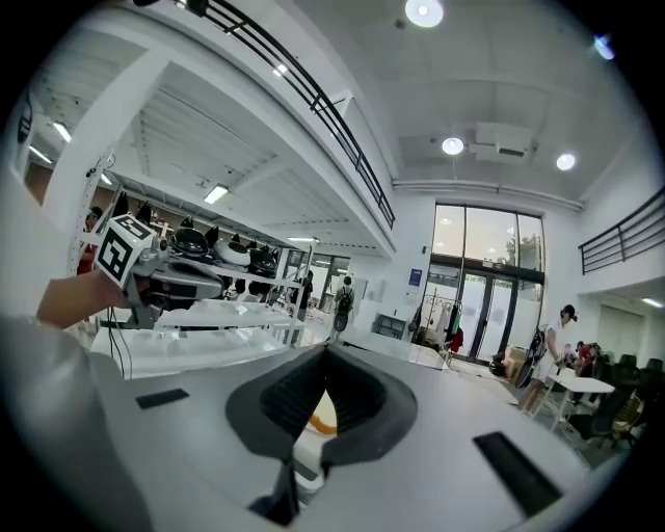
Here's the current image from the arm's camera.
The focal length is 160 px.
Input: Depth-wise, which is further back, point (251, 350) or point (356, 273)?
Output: Probably point (356, 273).
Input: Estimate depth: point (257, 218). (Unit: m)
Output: 4.29 metres or so.
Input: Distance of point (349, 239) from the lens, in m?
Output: Roughly 4.60 metres from the viewpoint.
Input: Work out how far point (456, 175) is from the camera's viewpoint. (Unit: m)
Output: Point (456, 175) sits about 3.40 metres away.
